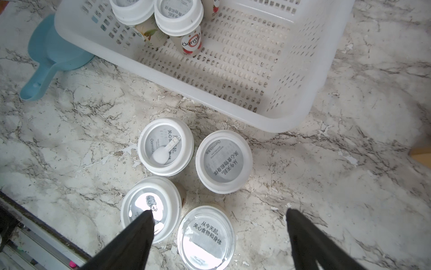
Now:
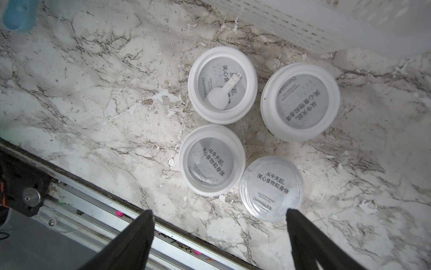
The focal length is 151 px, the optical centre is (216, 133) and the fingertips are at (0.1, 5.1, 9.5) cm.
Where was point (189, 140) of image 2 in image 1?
[131, 190]
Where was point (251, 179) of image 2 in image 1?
[188, 228]
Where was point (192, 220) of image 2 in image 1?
out of view
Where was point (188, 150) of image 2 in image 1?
[129, 199]
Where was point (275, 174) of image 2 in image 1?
[210, 224]
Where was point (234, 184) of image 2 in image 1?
[169, 233]
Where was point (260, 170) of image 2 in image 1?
[197, 219]
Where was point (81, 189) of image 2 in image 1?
[42, 235]
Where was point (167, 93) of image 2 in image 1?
[136, 146]
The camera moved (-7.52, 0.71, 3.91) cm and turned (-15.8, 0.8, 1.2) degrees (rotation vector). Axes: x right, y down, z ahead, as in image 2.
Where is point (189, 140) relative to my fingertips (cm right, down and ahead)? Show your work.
Match in image 1: (131, 190)
Lens distortion: small
Corrected for the turn = (131, 190) rotated by (15.8, -0.8, -1.2) degrees = (134, 148)
Parallax in x = 134 - 189 = -55 px
Pixels from centre = 134 - 216 = -82 px
Depth = (focal length × move right - pixels from centre × move ahead) / parallax = (151 × (-7.52) - (-82) × 3.91) / (-55) = (-1135.52 - (-320.62)) / (-55) = -814.9 / (-55) = 14.8 cm
Right of the camera = (x - centre x) × depth / focal length = (189 - 216) × 14.8 / 151 = -2.6 cm
Down from the camera = (y - centre y) × depth / focal length = (140 - 133) × 14.8 / 151 = 0.7 cm
Offset = (right, down, depth) - fingertips = (-2.6, 0.7, 14.8) - (0.1, 5.1, 9.5) = (-2.7, -4.4, 5.3) cm
Would the fingertips close on that exact spot? no
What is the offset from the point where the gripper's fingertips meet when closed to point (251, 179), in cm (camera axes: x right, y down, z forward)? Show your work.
Match in image 1: (188, 228)
Lens distortion: small
Corrected for the turn = (188, 228) rotated by (15.8, -0.8, -1.2) degrees = (191, 178)
Parallax in x = 191 - 251 = -60 px
Pixels from centre = 191 - 216 = -25 px
Depth = (focal length × move right - pixels from centre × move ahead) / parallax = (151 × (-7.52) - (-25) × 3.91) / (-60) = (-1135.52 - (-97.75)) / (-60) = -1037.77 / (-60) = 17.3 cm
Right of the camera ≈ 4.0 cm
Down from the camera ≈ 4.9 cm
Offset = (right, down, depth) - fingertips = (4.0, 4.9, 17.3) - (0.1, 5.1, 9.5) = (3.9, -0.2, 7.8) cm
Would the fingertips close on that exact spot? no
